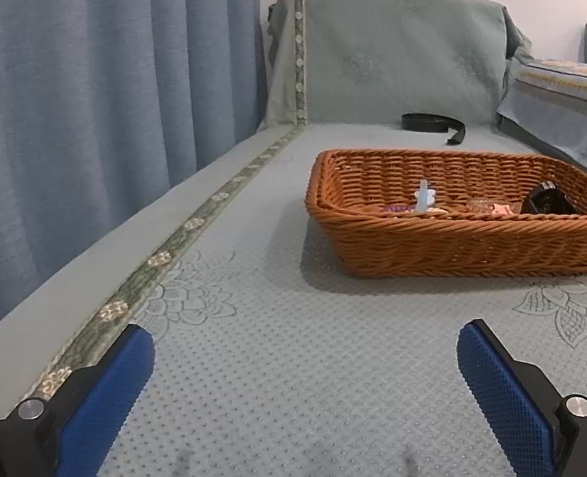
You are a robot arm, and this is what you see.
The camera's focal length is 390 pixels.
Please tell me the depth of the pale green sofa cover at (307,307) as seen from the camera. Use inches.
11 inches
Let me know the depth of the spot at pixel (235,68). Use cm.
105 centimeters
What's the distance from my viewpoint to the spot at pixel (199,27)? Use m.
0.77 meters
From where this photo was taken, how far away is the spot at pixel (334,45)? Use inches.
43 inches
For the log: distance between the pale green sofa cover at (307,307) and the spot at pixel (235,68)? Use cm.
97 centimeters
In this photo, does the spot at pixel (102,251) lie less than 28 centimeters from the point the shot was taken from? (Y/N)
N
